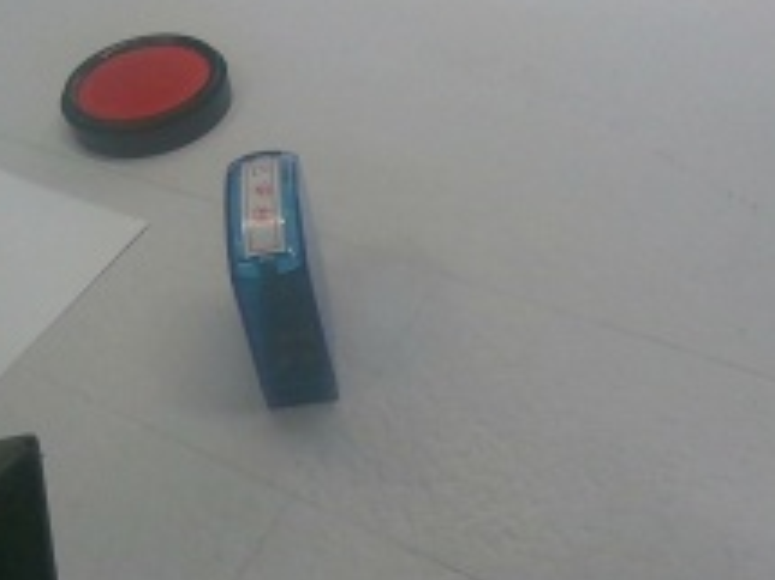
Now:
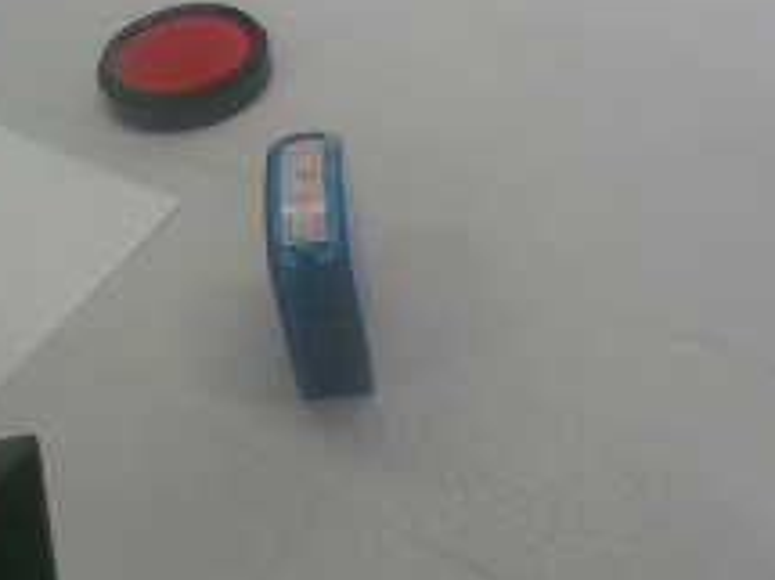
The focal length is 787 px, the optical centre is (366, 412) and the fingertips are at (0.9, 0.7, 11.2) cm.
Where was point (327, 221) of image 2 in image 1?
[285, 233]
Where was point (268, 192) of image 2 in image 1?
[228, 208]
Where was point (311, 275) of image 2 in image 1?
[272, 285]
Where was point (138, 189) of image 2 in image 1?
[104, 212]
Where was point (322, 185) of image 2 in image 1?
[280, 200]
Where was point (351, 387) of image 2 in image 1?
[316, 394]
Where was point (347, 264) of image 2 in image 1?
[306, 274]
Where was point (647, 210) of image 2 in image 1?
[593, 218]
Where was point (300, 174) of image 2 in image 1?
[259, 190]
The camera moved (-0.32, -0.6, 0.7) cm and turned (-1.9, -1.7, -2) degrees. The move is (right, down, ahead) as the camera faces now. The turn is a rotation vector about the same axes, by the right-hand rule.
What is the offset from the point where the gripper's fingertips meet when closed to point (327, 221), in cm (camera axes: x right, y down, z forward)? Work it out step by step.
Same point in image 1: (285, 233)
Lens distortion: small
Corrected for the turn = (285, 233) rotated by (1.9, 1.7, 2) degrees = (315, 203)
Disparity in y = 203 - 221 = -18 px
Pixels from centre = 203 - 412 = -209 px
Depth = (focal length × move down - pixels from centre × move ahead) / disparity = (787 × (-0.6) - (-209) × 0.7) / (-18) = (-472.2 - (-146.3)) / (-18) = -325.9 / (-18) = 18.1 cm
Right of the camera = (x - centre x) × depth / focal length = (327 - 366) × 18.1 / 787 = -0.9 cm
Down from the camera = (y - centre y) × depth / focal length = (221 - 412) × 18.1 / 787 = -4.4 cm
Offset = (right, down, depth) - fingertips = (-0.9, -4.4, 18.1) - (0.9, 0.7, 11.2) = (-1.8, -5.1, 6.9) cm
Between the fingers? no
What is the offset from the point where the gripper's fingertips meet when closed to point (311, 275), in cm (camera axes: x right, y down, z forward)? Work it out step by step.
Same point in image 1: (272, 285)
Lens distortion: small
Corrected for the turn = (272, 285) rotated by (1.9, 1.7, 2) degrees = (300, 256)
Disparity in y = 256 - 275 = -19 px
Pixels from centre = 256 - 412 = -156 px
Depth = (focal length × move down - pixels from centre × move ahead) / disparity = (787 × (-0.6) - (-156) × 0.7) / (-19) = (-472.2 - (-109.2)) / (-19) = -363 / (-19) = 19.1 cm
Right of the camera = (x - centre x) × depth / focal length = (311 - 366) × 19.1 / 787 = -1.3 cm
Down from the camera = (y - centre y) × depth / focal length = (275 - 412) × 19.1 / 787 = -3.3 cm
Offset = (right, down, depth) - fingertips = (-1.3, -3.3, 19.1) - (0.9, 0.7, 11.2) = (-2.2, -4.0, 7.9) cm
Between the fingers? no
